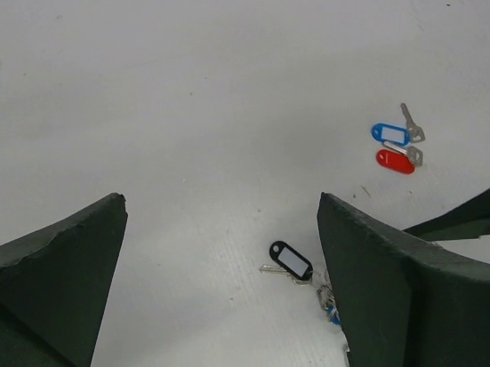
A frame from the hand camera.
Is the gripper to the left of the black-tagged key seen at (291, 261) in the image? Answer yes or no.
yes
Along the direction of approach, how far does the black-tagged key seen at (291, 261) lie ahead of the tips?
Ignoring sideways offset, the black-tagged key seen at (291, 261) is ahead of the fingertips along the gripper's axis by 6.0 cm.
